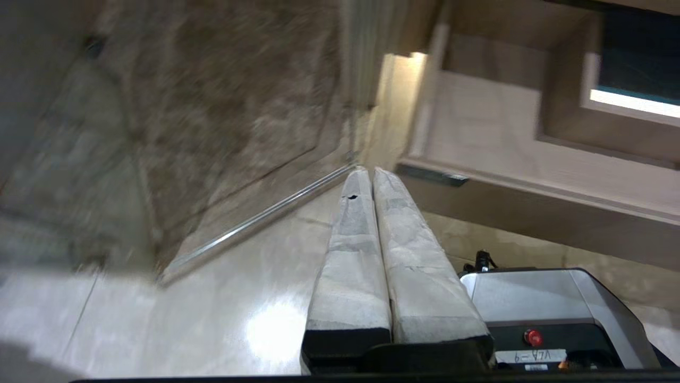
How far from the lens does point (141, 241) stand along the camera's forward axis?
0.86 metres

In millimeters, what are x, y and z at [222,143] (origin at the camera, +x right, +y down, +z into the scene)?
(-318, -154, 954)

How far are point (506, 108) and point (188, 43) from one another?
2.993 ft

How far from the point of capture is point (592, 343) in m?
0.62

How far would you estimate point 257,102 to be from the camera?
3.239 feet

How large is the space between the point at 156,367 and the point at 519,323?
814mm

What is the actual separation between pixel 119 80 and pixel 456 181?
1.00 metres

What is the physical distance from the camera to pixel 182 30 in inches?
41.55

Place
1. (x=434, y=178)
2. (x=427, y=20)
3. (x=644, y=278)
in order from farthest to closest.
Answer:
(x=644, y=278)
(x=427, y=20)
(x=434, y=178)

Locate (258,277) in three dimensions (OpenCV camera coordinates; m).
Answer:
(-0.204, 0.198, 0.886)

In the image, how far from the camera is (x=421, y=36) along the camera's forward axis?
0.74m

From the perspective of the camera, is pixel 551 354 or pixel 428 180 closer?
pixel 428 180

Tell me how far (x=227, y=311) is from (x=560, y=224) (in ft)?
2.46

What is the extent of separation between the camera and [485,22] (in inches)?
27.71

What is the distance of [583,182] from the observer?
0.68 metres

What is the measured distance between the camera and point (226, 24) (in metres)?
1.06

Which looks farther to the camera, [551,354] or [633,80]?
[633,80]

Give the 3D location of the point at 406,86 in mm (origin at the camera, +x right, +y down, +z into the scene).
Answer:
(203, -336, 1022)

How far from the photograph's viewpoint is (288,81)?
3.301ft

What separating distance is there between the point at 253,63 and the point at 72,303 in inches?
31.24

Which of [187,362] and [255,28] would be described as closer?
[187,362]

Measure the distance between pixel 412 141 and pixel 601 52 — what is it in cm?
56.4

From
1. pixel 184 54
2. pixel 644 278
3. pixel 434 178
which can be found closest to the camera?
pixel 434 178
